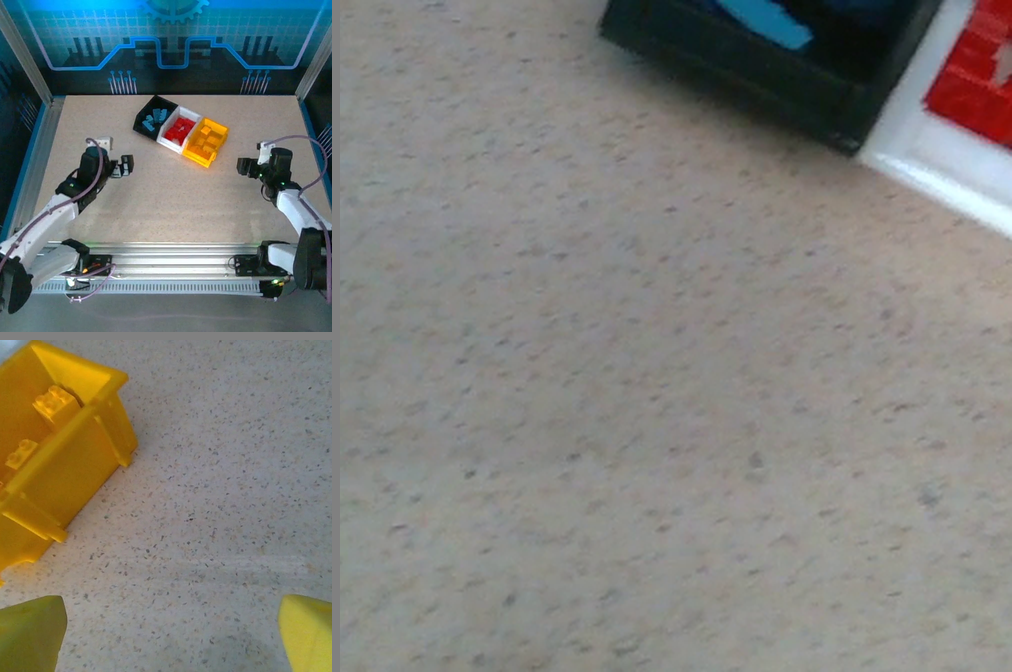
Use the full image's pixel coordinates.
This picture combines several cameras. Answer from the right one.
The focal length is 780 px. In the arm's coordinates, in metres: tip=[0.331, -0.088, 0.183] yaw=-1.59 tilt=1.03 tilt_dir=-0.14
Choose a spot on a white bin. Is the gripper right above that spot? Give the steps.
White bin: pixel (996, 206)
Spot straight below the gripper: (545, 654)
Gap right in the picture ≈ 0.162 m
Gap up in the picture ≈ 0.155 m
Picture right, in the arm's axes = (cos(yaw), sin(yaw)) = (cos(-1.59), sin(-1.59)) = (-0.019, -1.000)
Picture up, in the arm's axes = (-sin(yaw), cos(yaw)) = (1.000, -0.019)
Move = gap right × picture right + gap up × picture up = 0.162 × (-0.019, -1.000) + 0.155 × (1.000, -0.019) = (0.152, -0.165) m
New position = tip + move = (0.331, -0.088) + (0.152, -0.165) = (0.483, -0.253) m
Distance to move = √(0.152² + (-0.165)²) = 0.224 m
Lined up (within 0.02 m)? 0.224 ≥ 0.02, so no
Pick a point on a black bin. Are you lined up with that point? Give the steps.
Black bin: pixel (737, 76)
Spot straight below the gripper: (545, 654)
Gap right in the picture ≈ 0.063 m
Gap up in the picture ≈ 0.213 m
Picture right, in the arm's axes = (cos(yaw), sin(yaw)) = (cos(-1.59), sin(-1.59)) = (-0.019, -1.000)
Picture up, in the arm's axes = (-sin(yaw), cos(yaw)) = (1.000, -0.019)
Move = gap right × picture right + gap up × picture up = 0.063 × (-0.019, -1.000) + 0.213 × (1.000, -0.019) = (0.212, -0.067) m
New position = tip + move = (0.331, -0.088) + (0.212, -0.067) = (0.543, -0.155) m
Distance to move = √(0.212² + (-0.067)²) = 0.222 m
Lined up (within 0.02 m)? 0.222 ≥ 0.02, so no
